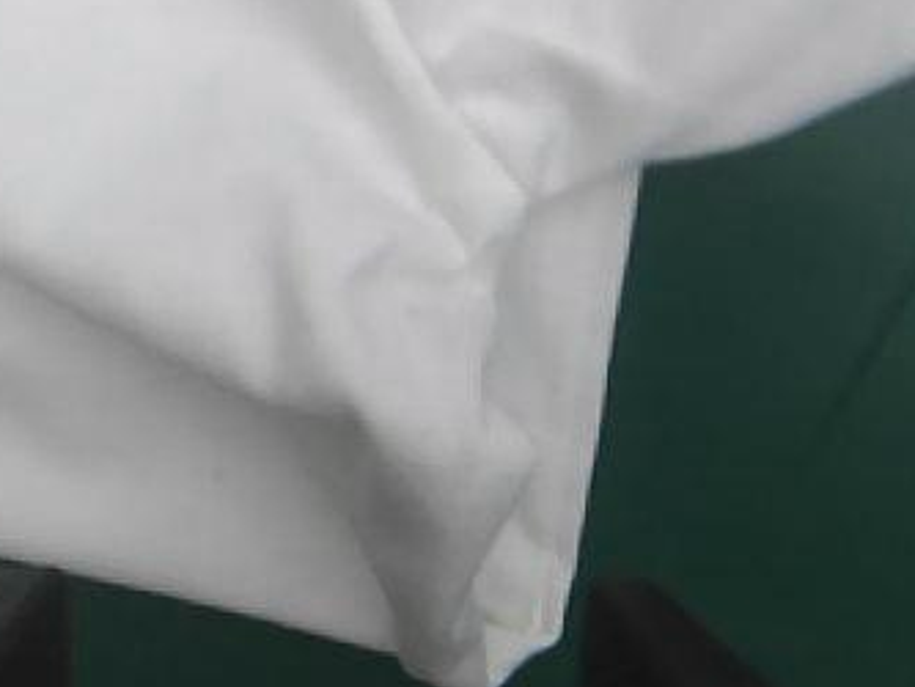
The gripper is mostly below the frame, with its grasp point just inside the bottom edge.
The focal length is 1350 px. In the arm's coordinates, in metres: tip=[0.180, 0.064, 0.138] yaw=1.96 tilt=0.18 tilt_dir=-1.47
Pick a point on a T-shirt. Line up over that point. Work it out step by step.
T-shirt: pixel (122, 133)
Spot straight below the gripper: (393, 434)
Error right in the picture ≈ -0.036 m
Error up in the picture ≈ 0.037 m
Picture right, in the arm's axes = (cos(yaw), sin(yaw)) = (cos(1.96), sin(1.96)) = (-0.379, 0.925)
Picture up, in the arm's axes = (-sin(yaw), cos(yaw)) = (-0.925, -0.379)
Move = error right · picture right + error up · picture up = -0.036 · (-0.379, 0.925) + 0.037 · (-0.925, -0.379) = (-0.021, -0.047) m
Target = tip + move = (0.180, 0.064) + (-0.021, -0.047) = (0.159, 0.017) m
Distance to move = √((-0.021)² + (-0.047)²) = 0.051 m
Lined up before moving (within 0.02 m)? 0.051 ≥ 0.02, so no
